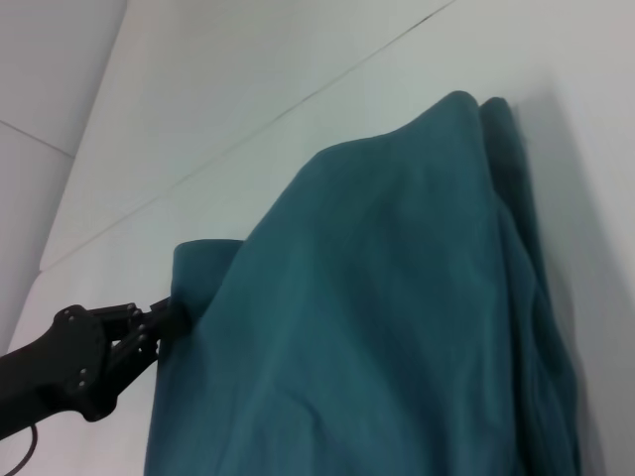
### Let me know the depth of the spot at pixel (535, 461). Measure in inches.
Roughly 8.1 inches from the viewpoint.

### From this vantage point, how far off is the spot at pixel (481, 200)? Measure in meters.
Approximately 0.247 meters.

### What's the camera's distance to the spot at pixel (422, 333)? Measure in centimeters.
Roughly 23.5 centimeters.

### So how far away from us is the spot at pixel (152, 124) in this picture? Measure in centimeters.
The depth is 73.9 centimeters.

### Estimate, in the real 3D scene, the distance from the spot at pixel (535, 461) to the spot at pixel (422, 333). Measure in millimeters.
Best guess: 59 millimeters.

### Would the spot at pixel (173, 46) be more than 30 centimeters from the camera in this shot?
Yes

